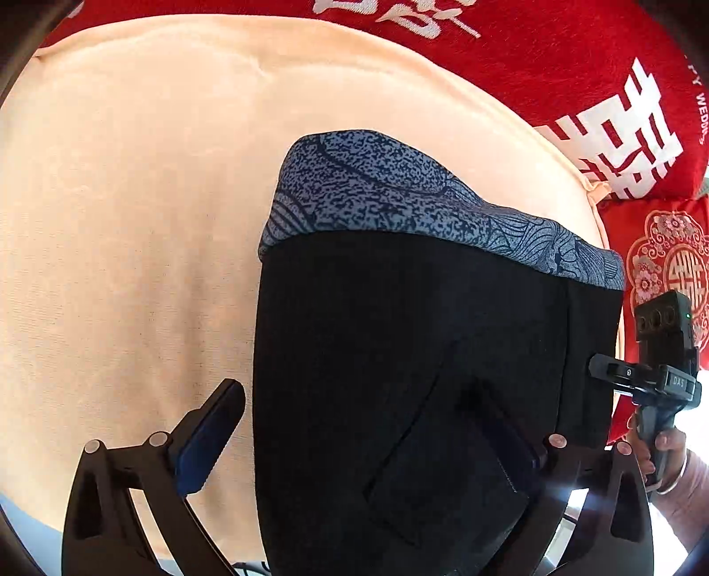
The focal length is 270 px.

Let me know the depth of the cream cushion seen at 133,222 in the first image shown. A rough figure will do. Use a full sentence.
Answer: The distance between the lens and the cream cushion seen at 133,222 in the first image shown is 12 cm.
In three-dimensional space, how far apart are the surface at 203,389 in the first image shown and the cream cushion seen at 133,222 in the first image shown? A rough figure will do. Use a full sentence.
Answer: A straight line from the surface at 203,389 in the first image shown to the cream cushion seen at 133,222 in the first image shown would be 11 cm long.
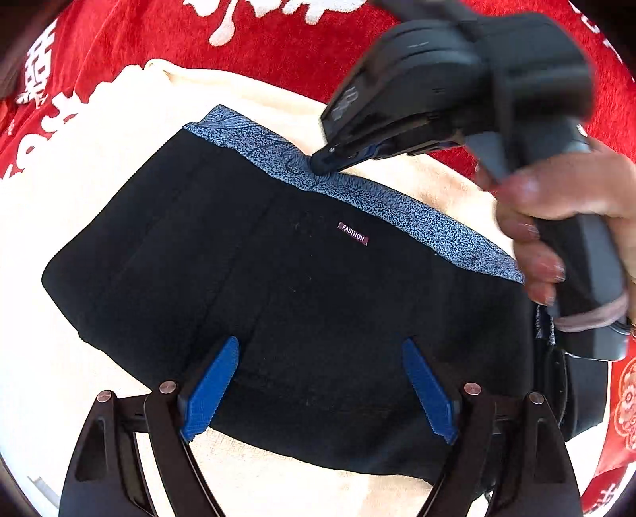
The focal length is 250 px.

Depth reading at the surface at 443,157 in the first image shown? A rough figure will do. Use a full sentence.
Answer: From the lens, the surface at 443,157 in the first image shown is about 21 cm away.
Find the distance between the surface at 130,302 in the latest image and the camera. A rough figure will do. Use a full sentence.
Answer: The surface at 130,302 in the latest image sits 10 cm from the camera.
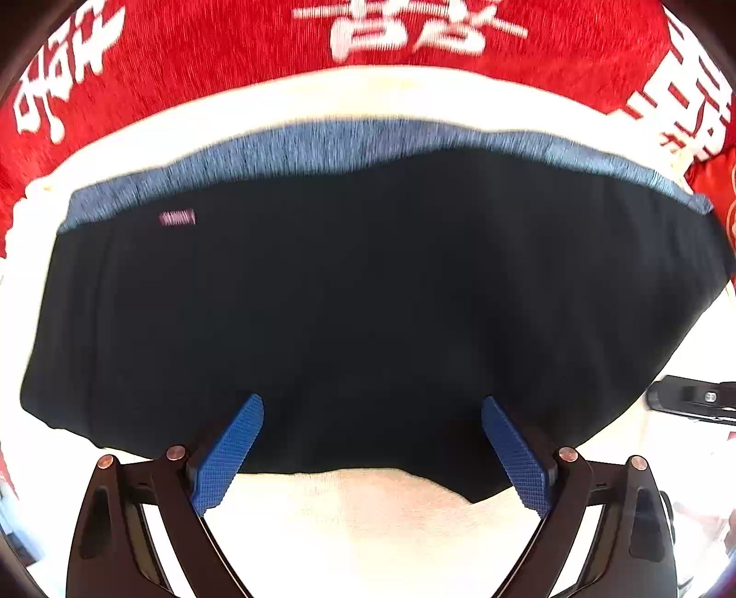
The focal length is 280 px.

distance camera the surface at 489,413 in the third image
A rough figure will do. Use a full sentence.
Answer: The camera is separated from the surface at 489,413 in the third image by 10 cm.
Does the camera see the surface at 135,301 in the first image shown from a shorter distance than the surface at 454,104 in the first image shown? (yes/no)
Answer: Yes
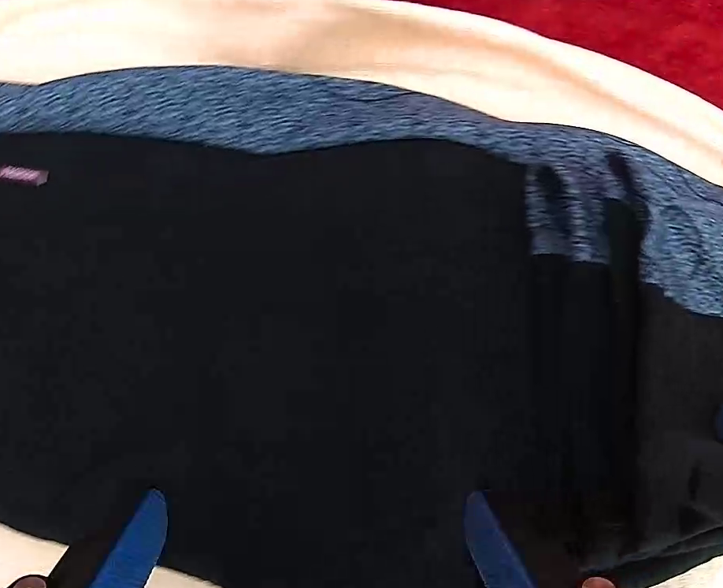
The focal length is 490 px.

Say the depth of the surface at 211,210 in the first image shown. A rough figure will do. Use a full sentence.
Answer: From where the picture was taken, the surface at 211,210 in the first image shown is about 14 cm away.
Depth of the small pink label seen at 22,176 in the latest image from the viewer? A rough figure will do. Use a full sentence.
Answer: The camera sees the small pink label seen at 22,176 in the latest image at a depth of 19 cm.
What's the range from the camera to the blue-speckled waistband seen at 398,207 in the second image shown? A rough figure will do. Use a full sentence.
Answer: In camera coordinates, the blue-speckled waistband seen at 398,207 in the second image shown has a depth of 17 cm.
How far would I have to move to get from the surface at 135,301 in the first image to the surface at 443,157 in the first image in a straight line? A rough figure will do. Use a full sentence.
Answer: The segment joining the surface at 135,301 in the first image and the surface at 443,157 in the first image has a length of 25 cm.
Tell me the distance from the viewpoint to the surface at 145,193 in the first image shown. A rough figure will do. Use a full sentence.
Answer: The camera is separated from the surface at 145,193 in the first image shown by 12 cm.
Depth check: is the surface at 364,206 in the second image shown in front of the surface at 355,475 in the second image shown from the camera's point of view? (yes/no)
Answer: No
